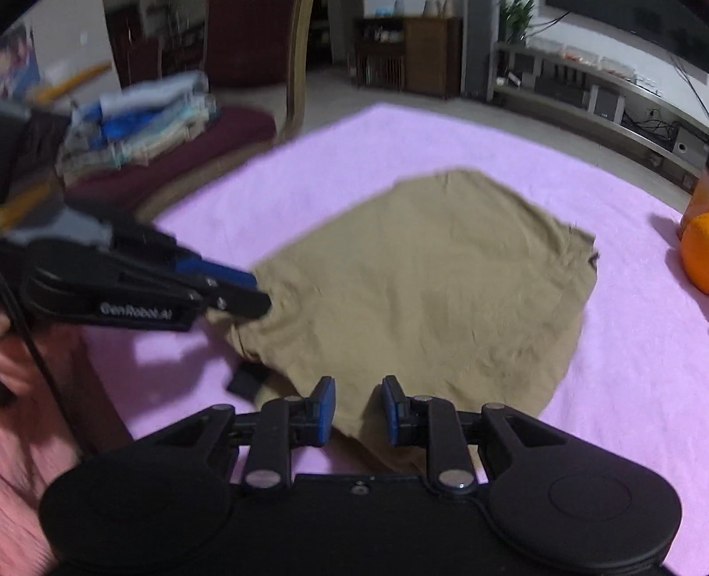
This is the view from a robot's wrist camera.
> I want to know how far the surface at (336,274) is from the camera. (in millimeters) Digits only.
180
> What is the depth value of the surface at (359,309), in millimeters? Digits only.
168
> Straight-line distance, the surface at (372,370) to the surface at (359,309), in millimeters? Digits only.
36
> Is it the case that the surface at (286,466) lies farther from the camera than the surface at (457,216)?
Nope
